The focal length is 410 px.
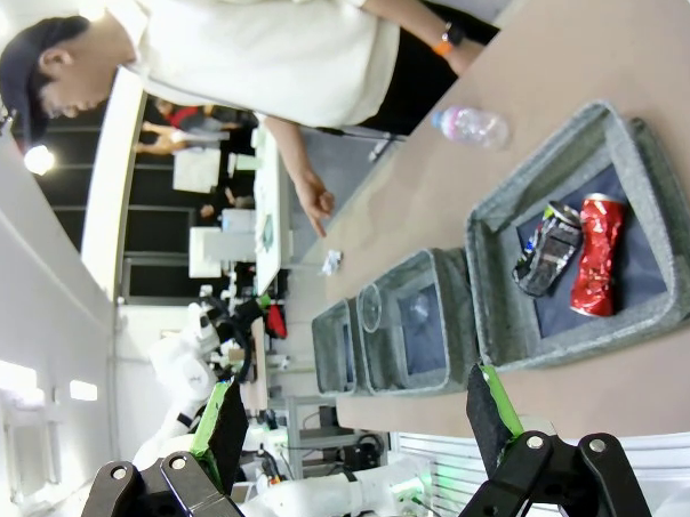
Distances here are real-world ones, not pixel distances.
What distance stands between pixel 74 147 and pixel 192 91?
7.119m

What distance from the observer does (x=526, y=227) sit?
1.735 feet

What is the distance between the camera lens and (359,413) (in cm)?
104.8

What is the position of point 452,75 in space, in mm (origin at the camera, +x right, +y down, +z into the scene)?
(237, -402, 844)

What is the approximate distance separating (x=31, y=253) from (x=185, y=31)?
2.866m

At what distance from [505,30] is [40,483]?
11.647 ft

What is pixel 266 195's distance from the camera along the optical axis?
236.8cm

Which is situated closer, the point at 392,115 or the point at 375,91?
the point at 375,91

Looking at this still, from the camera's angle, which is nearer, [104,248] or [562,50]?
[562,50]

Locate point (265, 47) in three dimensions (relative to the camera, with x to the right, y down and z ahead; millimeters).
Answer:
(-144, -388, 694)

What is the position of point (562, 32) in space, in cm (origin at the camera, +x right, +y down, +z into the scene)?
(29.1, -30.6, 45.2)

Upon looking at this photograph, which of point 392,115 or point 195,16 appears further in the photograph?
point 392,115

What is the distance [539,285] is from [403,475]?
29.24 inches

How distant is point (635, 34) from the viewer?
345mm

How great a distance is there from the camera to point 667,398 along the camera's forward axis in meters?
0.317

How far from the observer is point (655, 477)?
0.409 meters

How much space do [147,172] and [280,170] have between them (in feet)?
17.867

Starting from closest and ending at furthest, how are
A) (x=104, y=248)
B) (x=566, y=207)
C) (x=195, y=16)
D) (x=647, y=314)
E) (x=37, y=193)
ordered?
1. (x=647, y=314)
2. (x=566, y=207)
3. (x=195, y=16)
4. (x=37, y=193)
5. (x=104, y=248)

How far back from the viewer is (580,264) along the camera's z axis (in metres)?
0.406

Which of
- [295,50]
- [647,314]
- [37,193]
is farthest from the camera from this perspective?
[37,193]

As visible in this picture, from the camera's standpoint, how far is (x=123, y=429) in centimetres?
516.7

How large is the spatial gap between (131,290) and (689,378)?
6.775 m

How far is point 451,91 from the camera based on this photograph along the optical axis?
27.69 inches
